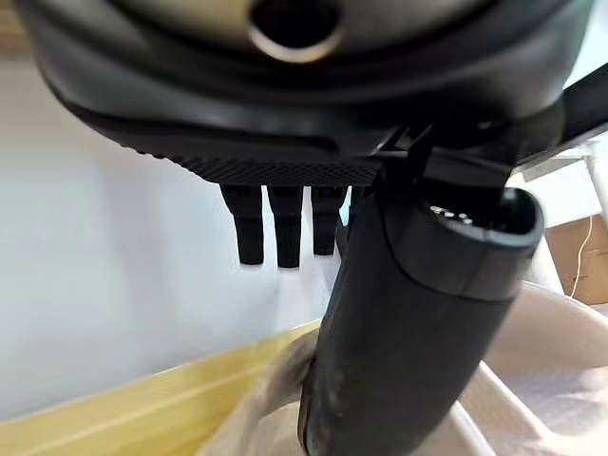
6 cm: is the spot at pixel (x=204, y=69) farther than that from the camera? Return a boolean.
false
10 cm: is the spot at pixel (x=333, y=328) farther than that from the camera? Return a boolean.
false
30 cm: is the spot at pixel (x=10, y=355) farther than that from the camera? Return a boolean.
false
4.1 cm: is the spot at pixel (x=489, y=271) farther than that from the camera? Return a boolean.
true
